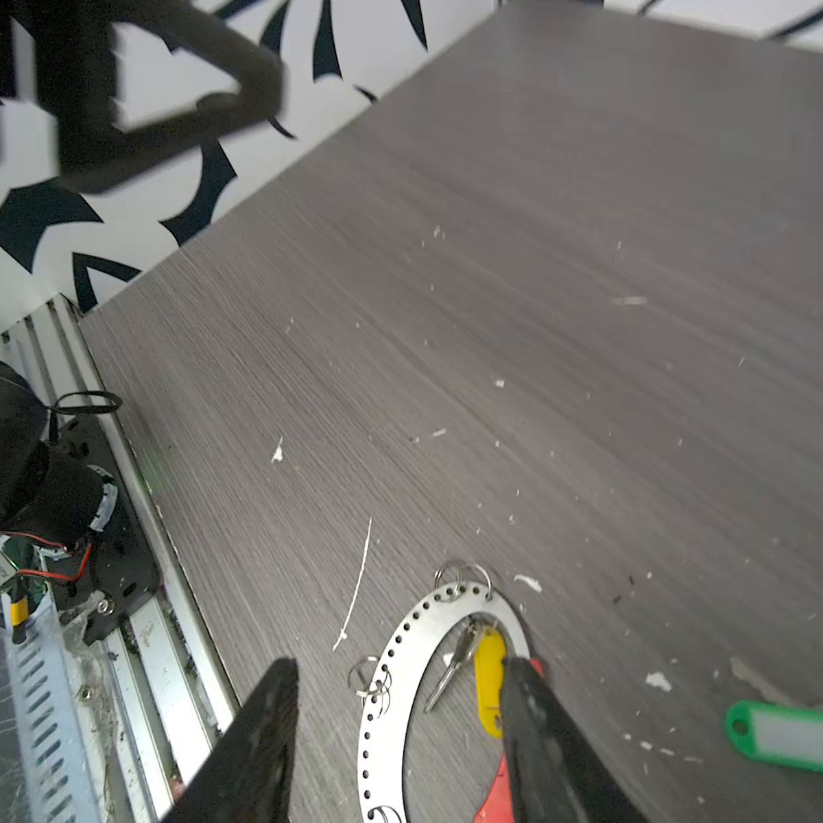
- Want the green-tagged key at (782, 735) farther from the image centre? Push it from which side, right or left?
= left
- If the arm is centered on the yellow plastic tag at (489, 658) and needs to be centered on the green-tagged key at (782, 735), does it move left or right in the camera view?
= right
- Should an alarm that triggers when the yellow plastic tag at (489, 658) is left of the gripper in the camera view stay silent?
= yes
